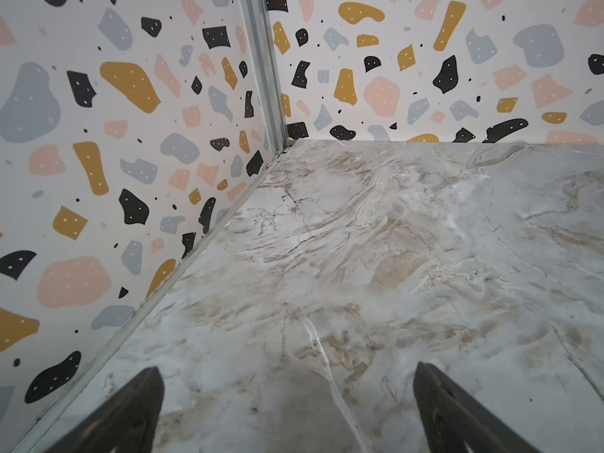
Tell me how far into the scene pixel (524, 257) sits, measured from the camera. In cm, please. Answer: Approx. 23.5 centimeters.
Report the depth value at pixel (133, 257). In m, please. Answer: Approx. 0.300 meters.
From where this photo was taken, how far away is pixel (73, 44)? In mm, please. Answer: Approx. 231 millimeters.
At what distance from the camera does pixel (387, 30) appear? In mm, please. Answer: Approx. 391 millimeters.
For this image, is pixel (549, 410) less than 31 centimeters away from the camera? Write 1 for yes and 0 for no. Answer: 1
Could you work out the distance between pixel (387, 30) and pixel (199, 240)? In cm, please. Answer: Approx. 40.5 centimeters.
